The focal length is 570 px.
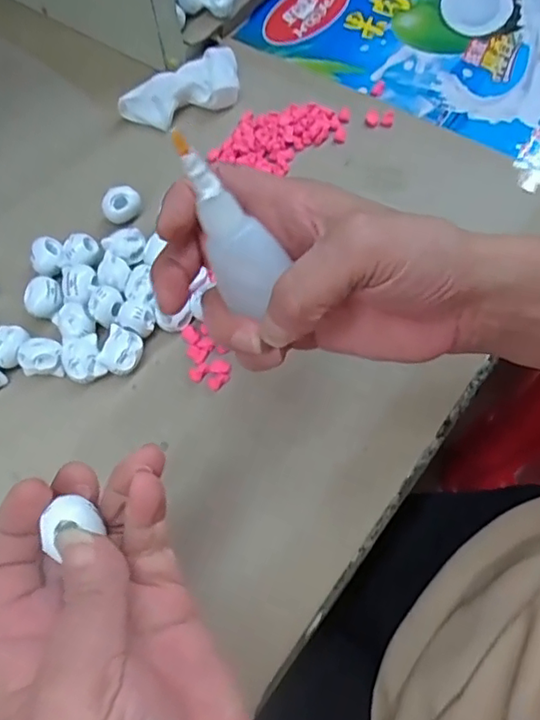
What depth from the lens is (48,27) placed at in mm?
505

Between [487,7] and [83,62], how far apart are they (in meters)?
0.340

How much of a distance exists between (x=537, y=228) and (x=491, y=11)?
212mm

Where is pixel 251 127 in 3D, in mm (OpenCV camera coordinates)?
(-14, -168, 418)

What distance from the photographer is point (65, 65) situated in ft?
1.650

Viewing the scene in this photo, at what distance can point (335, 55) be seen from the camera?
45.2 centimetres

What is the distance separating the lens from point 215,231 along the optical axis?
22.9 cm

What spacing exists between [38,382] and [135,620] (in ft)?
0.571

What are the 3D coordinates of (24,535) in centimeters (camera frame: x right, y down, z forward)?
(-9.1, 6.5, 20.7)

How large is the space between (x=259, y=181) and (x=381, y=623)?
0.346 metres

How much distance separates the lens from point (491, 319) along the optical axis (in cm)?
24.6

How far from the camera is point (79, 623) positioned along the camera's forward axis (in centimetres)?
17.9

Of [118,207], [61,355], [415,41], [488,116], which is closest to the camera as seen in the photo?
[61,355]

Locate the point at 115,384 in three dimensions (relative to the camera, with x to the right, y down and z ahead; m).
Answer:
(-0.090, 0.014, 0.329)

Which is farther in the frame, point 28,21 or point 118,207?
point 28,21

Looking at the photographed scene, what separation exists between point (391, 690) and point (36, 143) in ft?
1.482

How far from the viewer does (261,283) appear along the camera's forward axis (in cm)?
23.7

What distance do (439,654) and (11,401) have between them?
10.88 inches

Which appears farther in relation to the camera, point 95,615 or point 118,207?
point 118,207

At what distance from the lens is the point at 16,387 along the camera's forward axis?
332 mm

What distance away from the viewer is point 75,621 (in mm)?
179

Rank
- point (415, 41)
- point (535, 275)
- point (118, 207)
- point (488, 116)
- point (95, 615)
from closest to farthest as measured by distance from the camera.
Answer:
point (95, 615) < point (535, 275) < point (118, 207) < point (488, 116) < point (415, 41)

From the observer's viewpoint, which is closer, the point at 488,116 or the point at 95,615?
the point at 95,615
